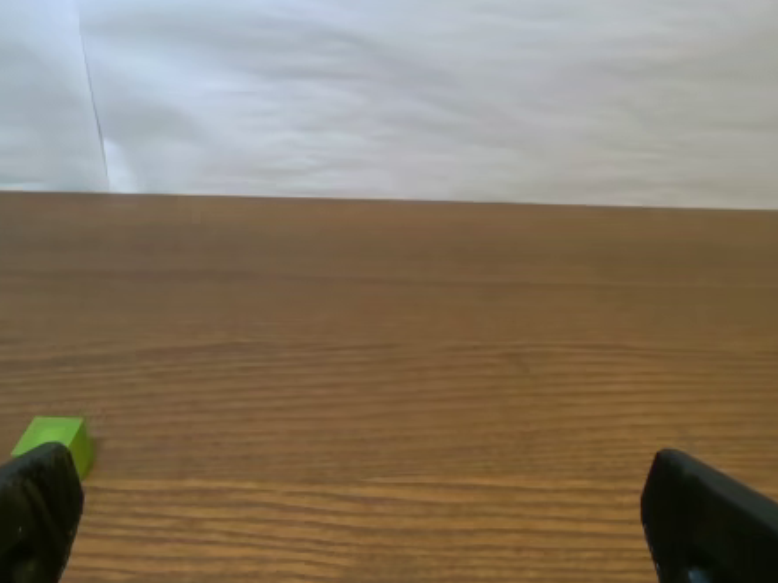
Can you see if the green cube is left of the fingertips? True or false? True
With 9cm more along my pointing direction, would I still be short of the green cube? True or false? True
